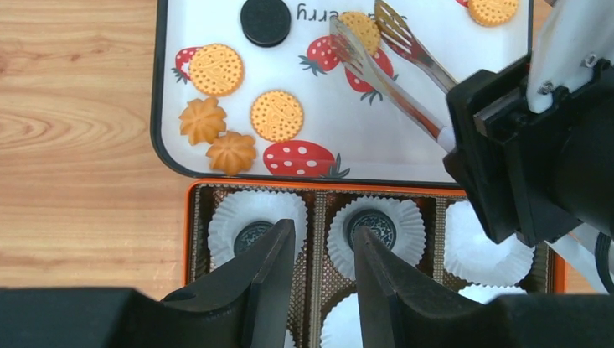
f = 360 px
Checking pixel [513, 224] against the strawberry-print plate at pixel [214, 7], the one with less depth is pixel [513, 224].
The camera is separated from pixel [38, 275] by 0.33 m.
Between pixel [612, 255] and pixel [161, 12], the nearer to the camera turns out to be pixel [612, 255].
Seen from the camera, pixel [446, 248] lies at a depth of 0.34 m.
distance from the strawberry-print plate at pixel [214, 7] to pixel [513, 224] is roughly 0.31 m
